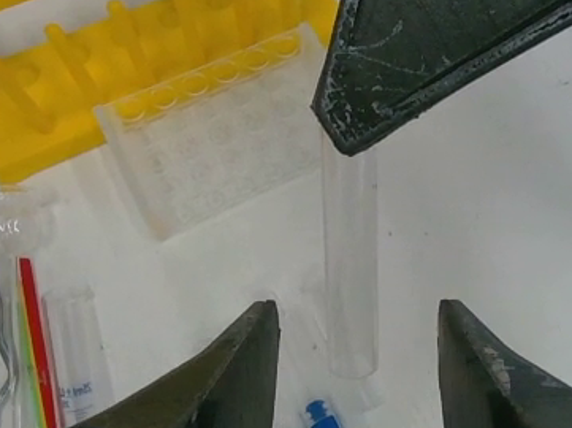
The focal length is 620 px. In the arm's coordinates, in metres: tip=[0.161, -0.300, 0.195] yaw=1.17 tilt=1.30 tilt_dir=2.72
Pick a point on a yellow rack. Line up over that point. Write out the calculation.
Yellow rack: at (34, 97)
Going straight down, the gripper lands at: (335, 417)
Offset right in the image ≈ -0.181 m
Offset up in the image ≈ 0.181 m
Image right, in the arm's axes = (cos(yaw), sin(yaw)) = (cos(1.17), sin(1.17)) = (0.390, 0.921)
Image up, in the arm's axes = (-sin(yaw), cos(yaw)) = (-0.921, 0.390)
Move = offset right * image right + offset up * image up = -0.181 * (0.390, 0.921) + 0.181 * (-0.921, 0.390) = (-0.237, -0.096) m
Goal = tip + move = (0.161, -0.300) + (-0.237, -0.096) = (-0.076, -0.396) m
Distance to move = sqrt((-0.237)^2 + (-0.096)^2) = 0.256 m
Already lined up (within 0.02 m)? 0.256 >= 0.02, so no
